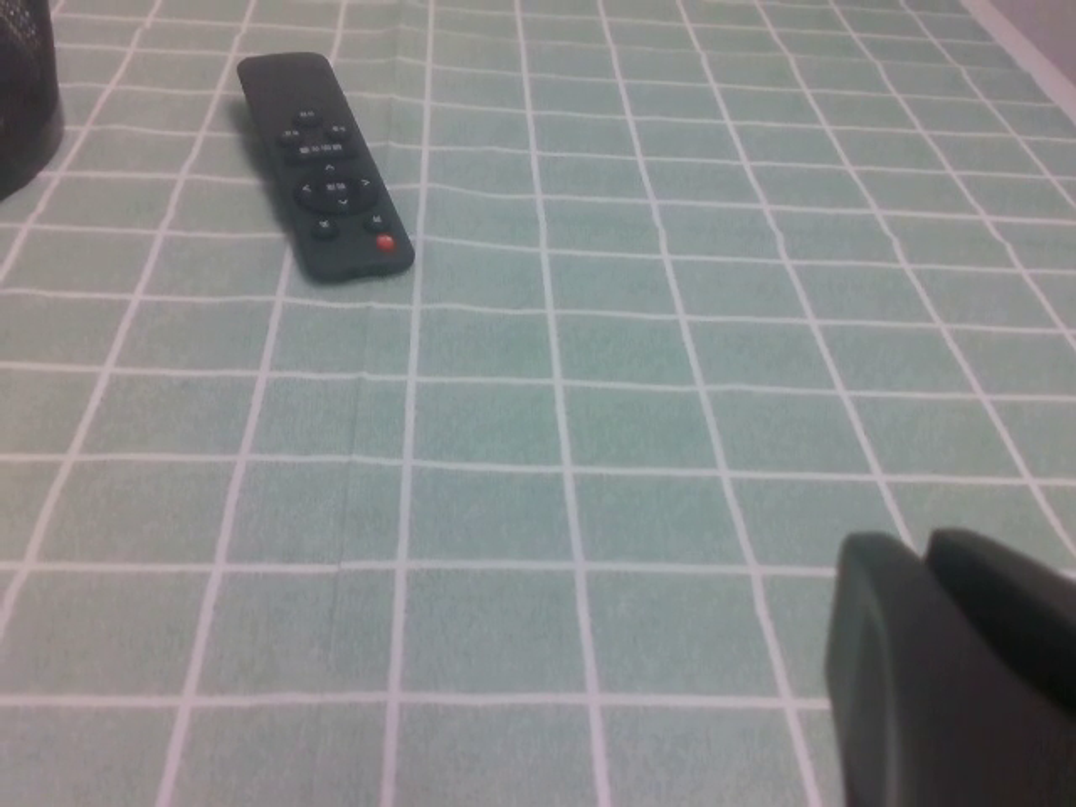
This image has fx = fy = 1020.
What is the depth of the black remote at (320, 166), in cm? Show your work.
True span ≈ 4.2 cm
Endpoints: (276, 181), (369, 150)
Span in pixels = √((369 − 276)² + (181 − 150)²) = 98 px
Depth = focal length × true span / span in pixels = 1020 × 4.2 / 98 = 43.7 cm
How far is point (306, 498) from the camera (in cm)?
30.5
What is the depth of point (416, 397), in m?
0.343
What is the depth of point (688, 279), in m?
0.408
